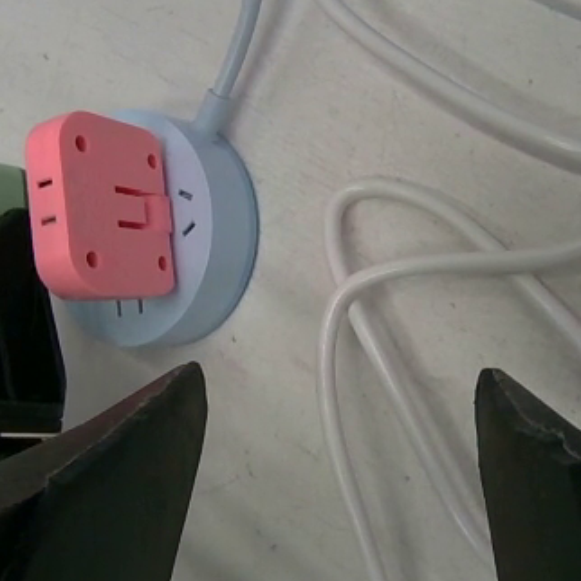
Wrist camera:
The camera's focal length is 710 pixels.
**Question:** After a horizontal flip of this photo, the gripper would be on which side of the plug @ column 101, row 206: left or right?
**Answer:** left

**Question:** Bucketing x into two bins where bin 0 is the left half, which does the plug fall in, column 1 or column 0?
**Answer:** column 0

